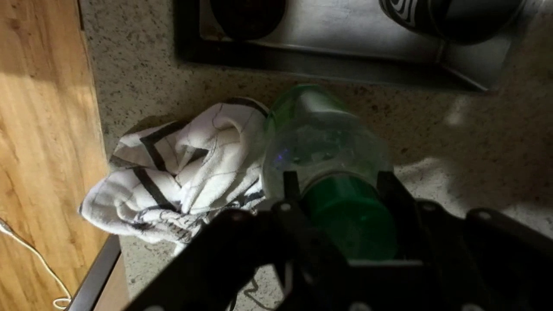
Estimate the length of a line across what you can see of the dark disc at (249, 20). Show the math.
True size ≈ 9.4 cm
Edges: (217, 20), (281, 20)
Apparent size = 281 − 217 = 64 px
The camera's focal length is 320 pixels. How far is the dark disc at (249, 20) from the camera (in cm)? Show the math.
Depth = focal length × true size ÷ apparent size = 320 × 9.4 ÷ 64 = 47.0 cm
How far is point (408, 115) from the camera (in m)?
0.401
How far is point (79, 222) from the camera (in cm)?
159.0
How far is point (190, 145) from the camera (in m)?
0.346
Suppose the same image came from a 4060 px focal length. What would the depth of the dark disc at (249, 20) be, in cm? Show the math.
Depth = focal length × true size ÷ apparent size = 4060 × 9.4 ÷ 64 = 596.3 cm
